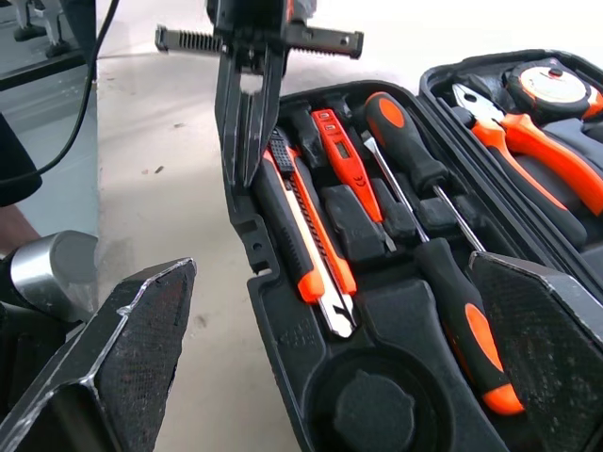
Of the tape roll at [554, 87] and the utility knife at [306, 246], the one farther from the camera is the tape roll.
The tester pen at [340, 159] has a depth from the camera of 234 mm.
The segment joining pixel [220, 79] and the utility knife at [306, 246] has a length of 104 mm.
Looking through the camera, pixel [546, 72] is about 264 mm away.
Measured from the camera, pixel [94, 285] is 214 mm away.
